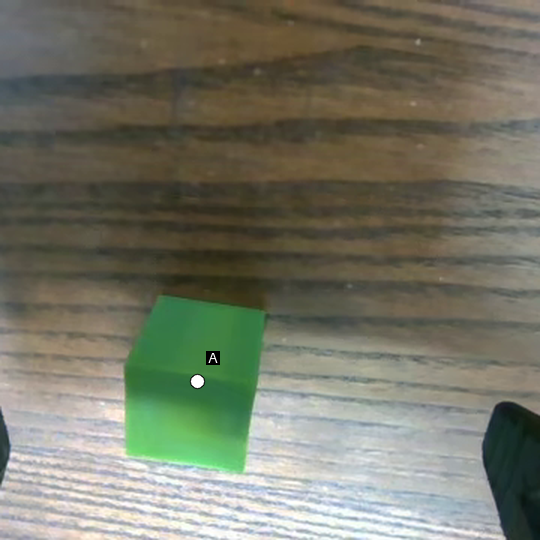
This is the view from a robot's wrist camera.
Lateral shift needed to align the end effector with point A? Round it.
Left: 0.01 m.
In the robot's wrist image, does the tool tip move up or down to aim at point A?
Up.
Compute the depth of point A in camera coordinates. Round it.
Approx. 0.09 m.
